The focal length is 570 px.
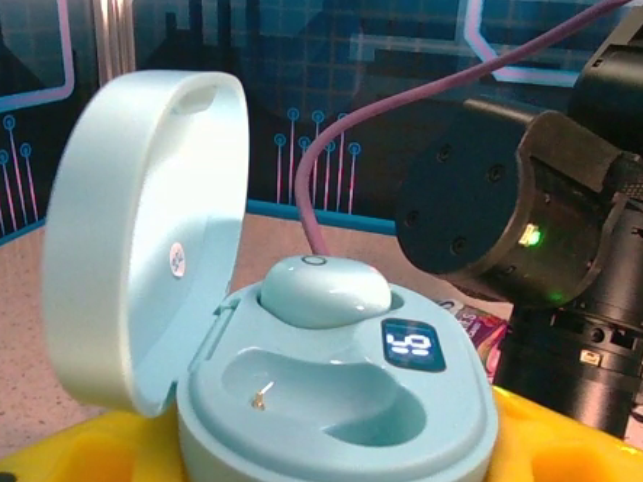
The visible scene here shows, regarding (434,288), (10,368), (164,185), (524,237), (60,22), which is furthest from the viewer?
(60,22)

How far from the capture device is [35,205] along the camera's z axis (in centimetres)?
74.5

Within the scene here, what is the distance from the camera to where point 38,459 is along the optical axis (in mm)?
66

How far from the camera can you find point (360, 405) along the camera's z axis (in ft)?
0.238

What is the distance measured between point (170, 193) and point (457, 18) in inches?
26.98

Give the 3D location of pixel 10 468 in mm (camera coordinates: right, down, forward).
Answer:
(-35, 25, 64)

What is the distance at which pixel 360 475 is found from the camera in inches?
2.13

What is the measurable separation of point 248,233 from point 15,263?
10.37 inches

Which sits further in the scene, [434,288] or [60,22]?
[60,22]

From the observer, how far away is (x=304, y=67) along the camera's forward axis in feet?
2.494

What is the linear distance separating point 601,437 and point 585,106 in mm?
213

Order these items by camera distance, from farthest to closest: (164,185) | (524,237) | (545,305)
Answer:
(545,305)
(524,237)
(164,185)

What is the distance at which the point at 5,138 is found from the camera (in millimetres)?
680

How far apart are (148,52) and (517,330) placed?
735mm

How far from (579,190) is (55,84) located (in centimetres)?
72.7

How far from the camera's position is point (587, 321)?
8.93 inches

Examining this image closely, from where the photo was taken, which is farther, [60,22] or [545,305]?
[60,22]

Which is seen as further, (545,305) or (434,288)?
(434,288)

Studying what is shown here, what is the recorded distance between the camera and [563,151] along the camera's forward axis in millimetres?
189

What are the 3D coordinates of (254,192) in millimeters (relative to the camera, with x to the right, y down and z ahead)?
(-101, -74, 855)

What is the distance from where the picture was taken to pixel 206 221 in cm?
9.7

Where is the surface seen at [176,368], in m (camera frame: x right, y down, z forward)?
(-0.019, 0.017, 0.075)
